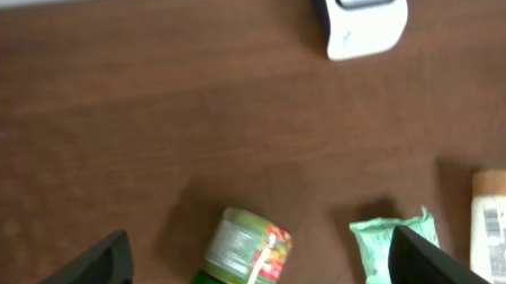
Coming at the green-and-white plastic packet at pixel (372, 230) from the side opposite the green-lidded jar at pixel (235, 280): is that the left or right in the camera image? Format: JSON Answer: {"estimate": "right"}
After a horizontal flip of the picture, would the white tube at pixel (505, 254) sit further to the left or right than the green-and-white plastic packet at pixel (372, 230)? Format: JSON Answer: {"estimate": "left"}
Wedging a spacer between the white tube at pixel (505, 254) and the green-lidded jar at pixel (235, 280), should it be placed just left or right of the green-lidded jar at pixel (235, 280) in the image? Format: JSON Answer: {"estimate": "right"}
